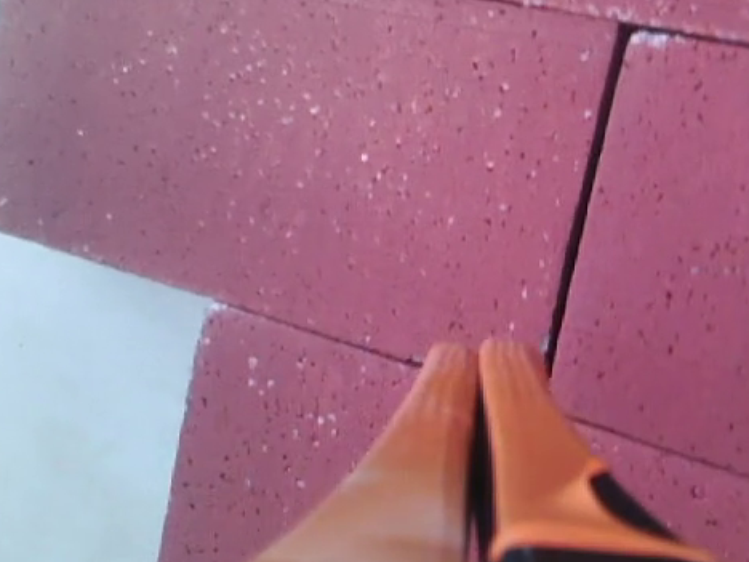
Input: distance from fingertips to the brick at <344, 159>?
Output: about 6.0 inches
